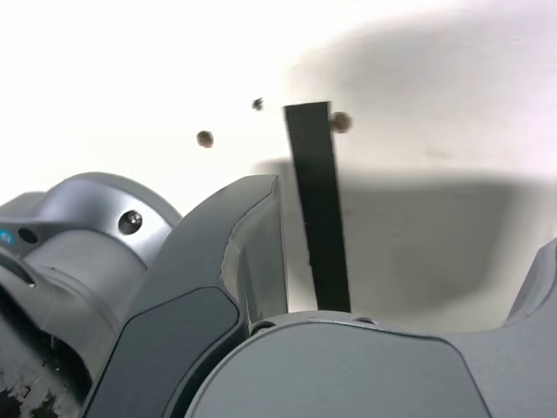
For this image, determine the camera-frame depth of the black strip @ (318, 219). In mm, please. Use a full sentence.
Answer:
The range from the camera to the black strip @ (318, 219) is 174 mm.
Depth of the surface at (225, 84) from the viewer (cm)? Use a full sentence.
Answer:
The z-distance from the camera to the surface at (225, 84) is 14.7 cm.
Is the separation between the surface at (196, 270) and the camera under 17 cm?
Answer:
yes
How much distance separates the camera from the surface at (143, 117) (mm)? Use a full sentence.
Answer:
Looking through the camera, the surface at (143, 117) is about 164 mm away.
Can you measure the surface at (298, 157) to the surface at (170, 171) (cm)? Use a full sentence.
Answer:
A string stretched from the surface at (298, 157) to the surface at (170, 171) would measure 6.9 cm.
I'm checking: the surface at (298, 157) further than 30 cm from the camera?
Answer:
no
